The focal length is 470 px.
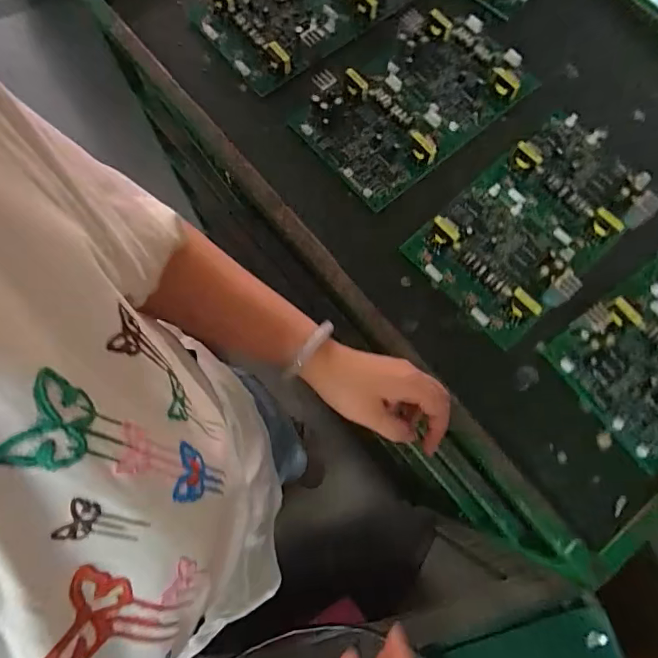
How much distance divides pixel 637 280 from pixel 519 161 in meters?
0.180

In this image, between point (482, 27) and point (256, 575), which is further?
point (482, 27)

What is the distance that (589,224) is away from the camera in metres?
0.506

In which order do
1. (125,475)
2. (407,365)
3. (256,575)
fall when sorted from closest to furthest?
(125,475) < (407,365) < (256,575)

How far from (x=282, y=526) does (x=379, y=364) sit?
4.055 feet

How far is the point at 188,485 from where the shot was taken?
23.7cm

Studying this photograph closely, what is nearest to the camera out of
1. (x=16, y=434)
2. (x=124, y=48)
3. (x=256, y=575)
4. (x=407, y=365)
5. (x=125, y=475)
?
(x=16, y=434)

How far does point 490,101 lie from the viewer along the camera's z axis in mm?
551

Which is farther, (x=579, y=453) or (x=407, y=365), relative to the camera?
(x=579, y=453)

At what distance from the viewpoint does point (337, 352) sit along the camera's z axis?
38.8cm

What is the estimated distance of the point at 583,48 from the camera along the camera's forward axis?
567 millimetres

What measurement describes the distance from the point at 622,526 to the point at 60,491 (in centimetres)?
45.9

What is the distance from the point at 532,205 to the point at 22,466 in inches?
20.22

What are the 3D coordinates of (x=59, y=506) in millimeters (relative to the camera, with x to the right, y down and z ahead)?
(-108, 71, 186)

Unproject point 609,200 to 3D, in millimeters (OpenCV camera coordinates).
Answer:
(308, -141, 522)

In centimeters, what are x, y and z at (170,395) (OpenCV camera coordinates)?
(-8.1, 3.4, 23.9)

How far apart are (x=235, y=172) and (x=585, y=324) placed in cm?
39.7

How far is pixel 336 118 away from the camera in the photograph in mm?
542

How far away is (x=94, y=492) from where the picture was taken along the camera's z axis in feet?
0.638

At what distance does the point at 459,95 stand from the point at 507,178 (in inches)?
4.65

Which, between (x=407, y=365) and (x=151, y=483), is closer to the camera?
(x=151, y=483)

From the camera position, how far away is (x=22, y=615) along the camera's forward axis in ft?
0.579

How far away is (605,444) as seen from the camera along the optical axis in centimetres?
45.0
